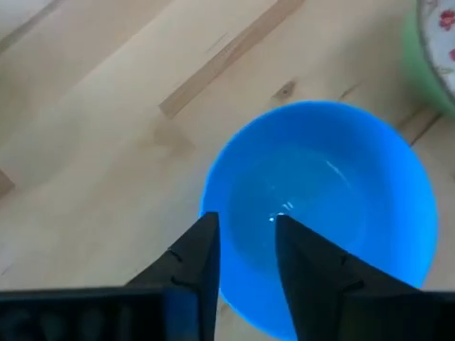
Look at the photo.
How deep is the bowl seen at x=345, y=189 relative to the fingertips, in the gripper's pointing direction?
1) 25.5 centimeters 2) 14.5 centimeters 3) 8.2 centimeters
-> 3)
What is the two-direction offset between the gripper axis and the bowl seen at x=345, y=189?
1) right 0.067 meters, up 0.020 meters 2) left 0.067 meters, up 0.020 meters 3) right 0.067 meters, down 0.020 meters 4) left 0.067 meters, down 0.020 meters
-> 3)
